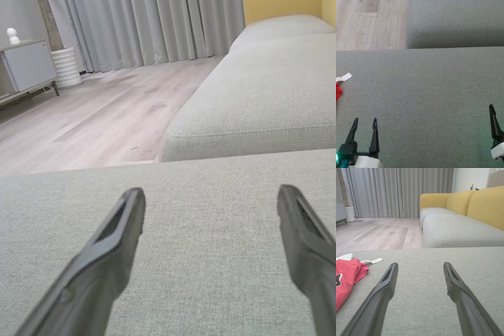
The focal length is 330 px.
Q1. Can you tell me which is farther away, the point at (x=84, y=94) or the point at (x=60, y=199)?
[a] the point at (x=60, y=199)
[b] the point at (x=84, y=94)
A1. [b]

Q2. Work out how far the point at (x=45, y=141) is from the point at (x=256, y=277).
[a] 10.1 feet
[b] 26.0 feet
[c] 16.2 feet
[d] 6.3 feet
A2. [d]

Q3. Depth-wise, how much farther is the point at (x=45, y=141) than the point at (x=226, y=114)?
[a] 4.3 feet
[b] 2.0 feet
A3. [a]

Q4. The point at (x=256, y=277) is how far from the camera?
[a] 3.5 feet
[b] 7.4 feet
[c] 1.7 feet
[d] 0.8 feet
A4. [d]

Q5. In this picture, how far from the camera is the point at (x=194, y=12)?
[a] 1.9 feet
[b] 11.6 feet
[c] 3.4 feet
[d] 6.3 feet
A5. [b]

